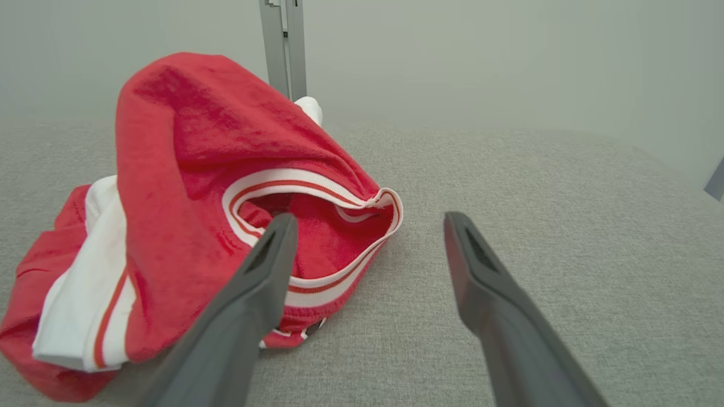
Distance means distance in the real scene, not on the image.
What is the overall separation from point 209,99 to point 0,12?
0.864m

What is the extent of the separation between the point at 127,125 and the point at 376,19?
60.6 cm

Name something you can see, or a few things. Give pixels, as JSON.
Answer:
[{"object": "garment", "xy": [199, 219]}]

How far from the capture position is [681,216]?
0.324 meters

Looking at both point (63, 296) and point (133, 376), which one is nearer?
point (63, 296)

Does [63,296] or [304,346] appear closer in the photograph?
[63,296]

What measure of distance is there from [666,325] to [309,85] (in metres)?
0.676

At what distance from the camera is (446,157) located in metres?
0.386

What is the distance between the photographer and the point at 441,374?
0.197 m

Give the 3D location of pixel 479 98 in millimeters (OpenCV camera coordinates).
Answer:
(240, -214, 748)

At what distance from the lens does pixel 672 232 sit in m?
0.303

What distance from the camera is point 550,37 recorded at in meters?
0.678

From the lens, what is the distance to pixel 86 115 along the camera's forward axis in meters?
0.794

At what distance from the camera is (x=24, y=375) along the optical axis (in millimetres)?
170

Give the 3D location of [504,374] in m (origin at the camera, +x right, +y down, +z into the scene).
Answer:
(0.026, 0.031, 0.068)

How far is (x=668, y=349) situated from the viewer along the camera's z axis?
213 millimetres

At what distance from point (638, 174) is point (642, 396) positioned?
27.8 cm

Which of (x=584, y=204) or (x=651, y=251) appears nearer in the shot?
(x=651, y=251)
